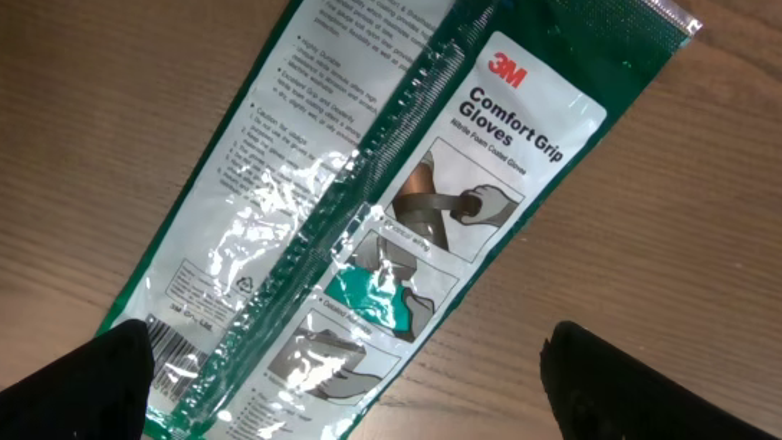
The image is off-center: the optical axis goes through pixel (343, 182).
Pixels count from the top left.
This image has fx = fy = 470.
what's the x/y/z offset of the barcode from the fingertips in meters? camera axes: x right, y down, z forward
(-0.085, 0.058, 0.145)

What would the camera-frame (x right, y down, z forward) coordinates of the package be, in meters, if you shifted the origin to the gripper's fingertips?
(0.054, -0.092, 0.094)

